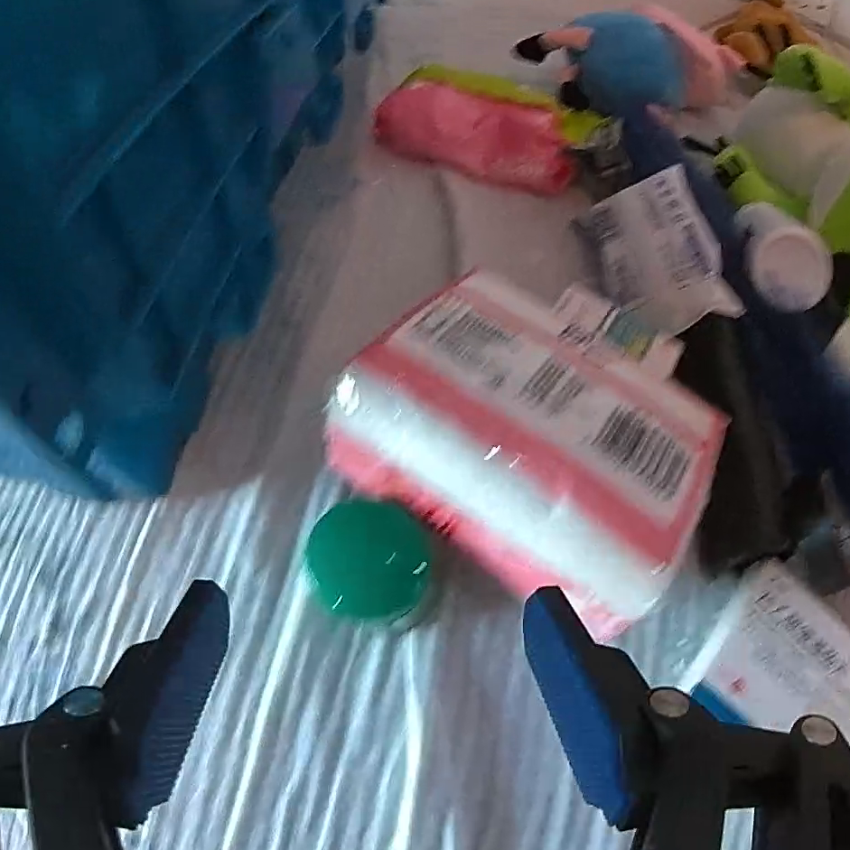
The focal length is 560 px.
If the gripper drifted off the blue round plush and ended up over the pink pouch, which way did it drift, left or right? Left
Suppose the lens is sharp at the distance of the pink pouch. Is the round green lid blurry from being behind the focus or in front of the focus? In front of the focus
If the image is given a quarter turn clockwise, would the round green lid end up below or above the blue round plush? Above
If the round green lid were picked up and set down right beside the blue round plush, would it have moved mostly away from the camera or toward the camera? Away from the camera
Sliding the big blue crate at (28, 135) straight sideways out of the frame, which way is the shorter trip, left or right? Left
